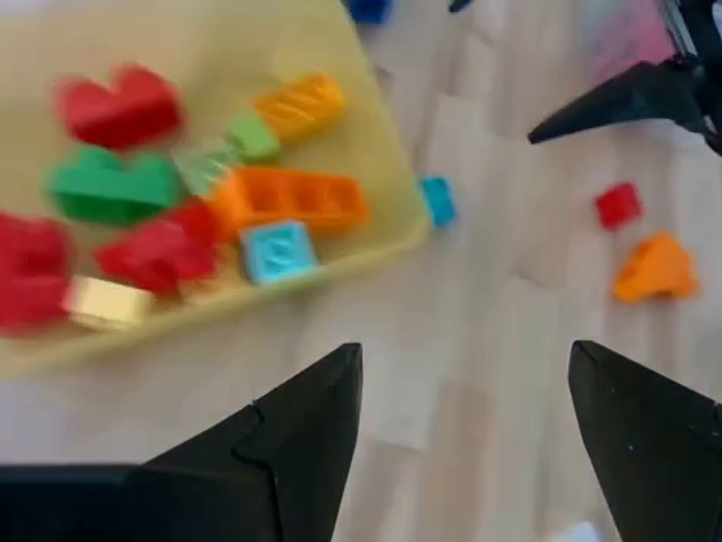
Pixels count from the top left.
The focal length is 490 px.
To move the yellow bin @ (227, 47) to the centre of the picture, should it be slid left or right? Right
Which side of the small blue block @ (277, 246), right or left from the camera's view, can a gripper come in from sideways with no risk of bumping the little red block @ (116, 118)? Right
Which side of the little red block @ (116, 118), right or left, should a spoon go if it must sit between the little red block @ (116, 118) and the small blue block @ (277, 246) in the picture? Right
